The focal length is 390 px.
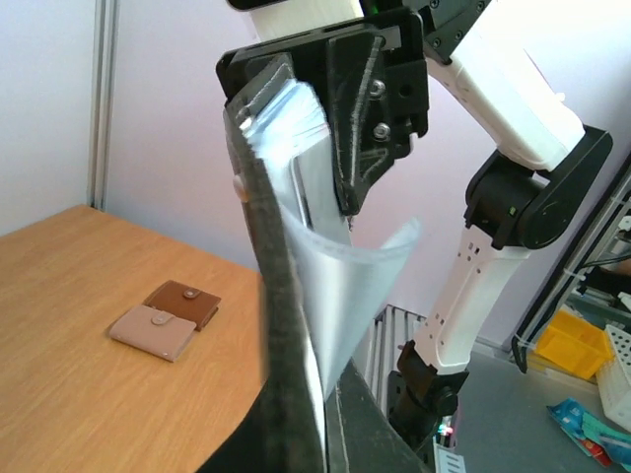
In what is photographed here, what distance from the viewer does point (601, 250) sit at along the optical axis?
71.0cm

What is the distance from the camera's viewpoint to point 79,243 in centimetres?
75.0

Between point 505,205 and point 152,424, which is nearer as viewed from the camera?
point 505,205

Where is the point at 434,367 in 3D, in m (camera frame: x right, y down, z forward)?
(0.155, 0.170, 0.489)

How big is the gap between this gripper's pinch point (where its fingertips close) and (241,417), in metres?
0.489

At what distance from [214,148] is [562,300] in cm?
77.5

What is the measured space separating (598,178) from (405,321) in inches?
17.84

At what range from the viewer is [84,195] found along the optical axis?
2.874ft

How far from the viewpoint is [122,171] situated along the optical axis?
876 millimetres

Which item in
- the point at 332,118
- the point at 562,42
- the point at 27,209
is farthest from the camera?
the point at 27,209

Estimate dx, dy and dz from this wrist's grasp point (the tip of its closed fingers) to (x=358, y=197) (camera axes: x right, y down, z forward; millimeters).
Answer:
(16, -47, 45)

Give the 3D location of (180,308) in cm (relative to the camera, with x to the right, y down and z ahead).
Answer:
(-22.2, 12.7, 65.0)

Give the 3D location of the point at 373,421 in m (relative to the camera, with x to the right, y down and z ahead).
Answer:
(0.010, 0.030, 0.061)

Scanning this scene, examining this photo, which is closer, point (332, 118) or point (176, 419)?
point (332, 118)

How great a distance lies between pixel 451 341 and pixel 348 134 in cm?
40.4

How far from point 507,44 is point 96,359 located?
602mm

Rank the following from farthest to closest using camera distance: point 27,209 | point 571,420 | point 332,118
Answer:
1. point 27,209
2. point 571,420
3. point 332,118

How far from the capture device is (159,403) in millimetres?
504

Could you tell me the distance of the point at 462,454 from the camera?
1.867 ft

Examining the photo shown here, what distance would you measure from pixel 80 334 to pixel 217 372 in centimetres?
20.9

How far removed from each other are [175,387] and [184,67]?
59.5cm

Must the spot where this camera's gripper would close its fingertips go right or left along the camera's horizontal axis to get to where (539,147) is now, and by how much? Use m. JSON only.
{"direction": "right", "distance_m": 0.204}

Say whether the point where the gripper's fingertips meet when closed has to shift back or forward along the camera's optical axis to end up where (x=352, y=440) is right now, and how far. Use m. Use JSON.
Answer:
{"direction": "back", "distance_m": 0.039}

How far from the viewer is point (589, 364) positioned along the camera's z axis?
2.689ft

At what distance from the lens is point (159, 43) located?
2.477ft

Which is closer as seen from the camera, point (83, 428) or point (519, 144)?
point (519, 144)

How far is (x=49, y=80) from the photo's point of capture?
2.249 ft
